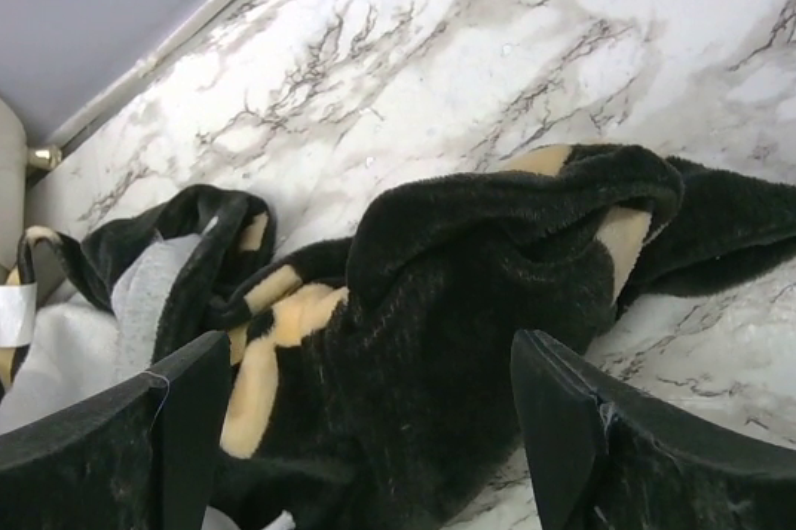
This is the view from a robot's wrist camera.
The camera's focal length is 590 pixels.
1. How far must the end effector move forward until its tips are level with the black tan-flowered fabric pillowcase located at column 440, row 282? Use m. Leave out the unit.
0.062
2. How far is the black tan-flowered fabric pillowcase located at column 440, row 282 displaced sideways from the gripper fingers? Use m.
right: 0.024
